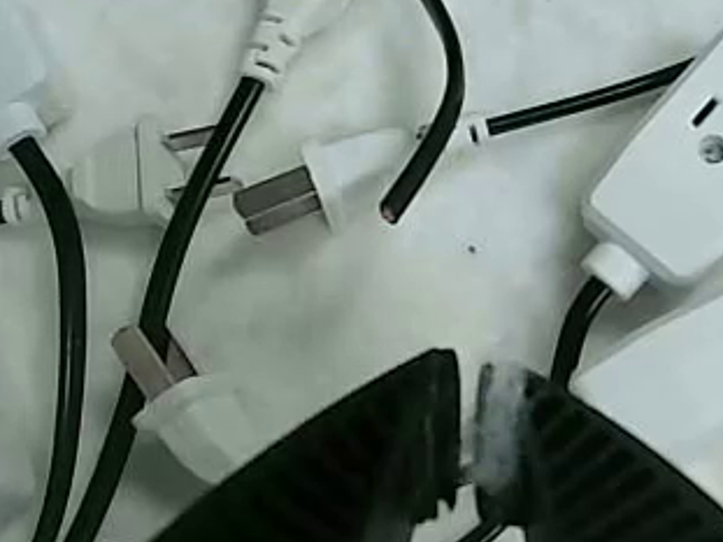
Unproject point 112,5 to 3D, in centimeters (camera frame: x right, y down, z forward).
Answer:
(-5.8, -6.3, 26.3)

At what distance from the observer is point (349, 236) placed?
0.228 meters

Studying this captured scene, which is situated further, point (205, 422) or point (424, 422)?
point (205, 422)

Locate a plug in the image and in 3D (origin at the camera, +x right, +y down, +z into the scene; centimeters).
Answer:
(319, 191), at (-0.8, -1.6, 21.4)

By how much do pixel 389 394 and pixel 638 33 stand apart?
134 mm

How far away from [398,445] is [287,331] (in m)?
0.108

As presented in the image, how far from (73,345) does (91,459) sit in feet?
0.078

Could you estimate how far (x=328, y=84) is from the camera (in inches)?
9.52

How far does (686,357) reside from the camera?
0.605ft

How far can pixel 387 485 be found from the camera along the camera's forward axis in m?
0.112

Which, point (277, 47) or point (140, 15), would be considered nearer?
point (277, 47)

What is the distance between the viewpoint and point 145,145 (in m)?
0.236

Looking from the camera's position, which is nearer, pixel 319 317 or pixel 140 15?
pixel 319 317

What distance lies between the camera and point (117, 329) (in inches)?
9.22

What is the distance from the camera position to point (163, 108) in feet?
0.821

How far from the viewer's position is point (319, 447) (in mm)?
118

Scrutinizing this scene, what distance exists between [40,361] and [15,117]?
5.4 cm

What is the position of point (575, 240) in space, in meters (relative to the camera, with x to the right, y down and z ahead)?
(0.044, -0.006, 0.215)
